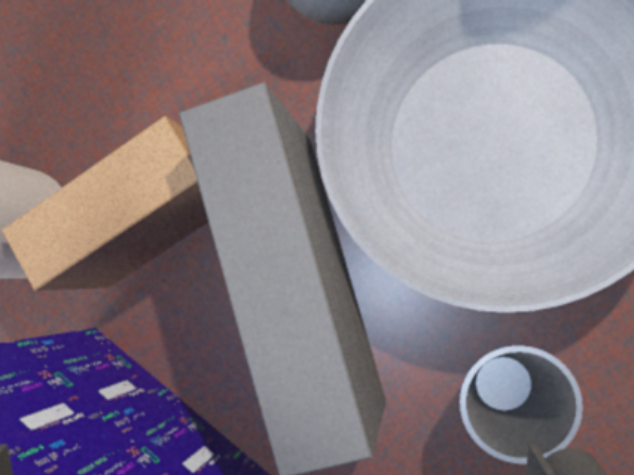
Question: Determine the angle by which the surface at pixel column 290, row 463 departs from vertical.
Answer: 90 deg

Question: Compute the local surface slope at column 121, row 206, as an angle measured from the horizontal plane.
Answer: 0 deg

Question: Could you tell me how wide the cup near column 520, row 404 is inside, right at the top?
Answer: 4.6 cm

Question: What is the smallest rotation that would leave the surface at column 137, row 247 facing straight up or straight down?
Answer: 90 deg

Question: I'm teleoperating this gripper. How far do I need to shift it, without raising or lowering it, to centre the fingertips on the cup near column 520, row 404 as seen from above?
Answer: 7.2 cm

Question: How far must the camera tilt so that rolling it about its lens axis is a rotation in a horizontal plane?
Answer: 11 deg

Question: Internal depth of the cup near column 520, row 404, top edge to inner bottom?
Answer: 4.8 cm

